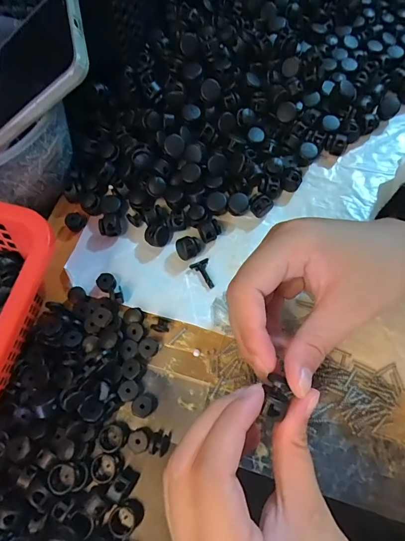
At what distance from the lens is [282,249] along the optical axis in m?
0.19

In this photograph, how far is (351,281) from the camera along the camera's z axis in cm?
19.0

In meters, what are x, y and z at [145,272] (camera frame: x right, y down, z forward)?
(-0.044, 0.001, 0.287)

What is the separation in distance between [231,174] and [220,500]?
0.732ft

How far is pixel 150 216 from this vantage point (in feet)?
0.94

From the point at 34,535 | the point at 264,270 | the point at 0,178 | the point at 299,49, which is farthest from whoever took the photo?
the point at 299,49

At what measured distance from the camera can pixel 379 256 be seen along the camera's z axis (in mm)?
196

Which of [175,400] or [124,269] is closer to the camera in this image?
[175,400]

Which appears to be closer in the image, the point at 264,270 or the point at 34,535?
the point at 264,270

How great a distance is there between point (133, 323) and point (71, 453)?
0.291ft

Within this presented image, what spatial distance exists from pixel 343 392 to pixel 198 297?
11.7 cm

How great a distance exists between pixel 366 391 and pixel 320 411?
1.34 inches

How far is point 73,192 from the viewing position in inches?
11.81

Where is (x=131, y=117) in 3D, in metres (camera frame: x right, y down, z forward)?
(-0.056, -0.121, 0.295)

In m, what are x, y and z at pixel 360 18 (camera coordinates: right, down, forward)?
(0.149, -0.237, 0.350)

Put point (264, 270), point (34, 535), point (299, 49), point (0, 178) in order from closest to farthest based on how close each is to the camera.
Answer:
point (264, 270) < point (34, 535) < point (0, 178) < point (299, 49)

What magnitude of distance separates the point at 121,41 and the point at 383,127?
234 mm

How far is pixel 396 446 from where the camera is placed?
0.24 metres

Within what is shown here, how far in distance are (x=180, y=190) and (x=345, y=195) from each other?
0.13 meters

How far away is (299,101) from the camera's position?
0.32 meters

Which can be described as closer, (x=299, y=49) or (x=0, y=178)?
(x=0, y=178)

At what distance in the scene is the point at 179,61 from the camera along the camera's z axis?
0.30 meters

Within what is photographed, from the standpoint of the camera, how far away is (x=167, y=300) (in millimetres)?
277
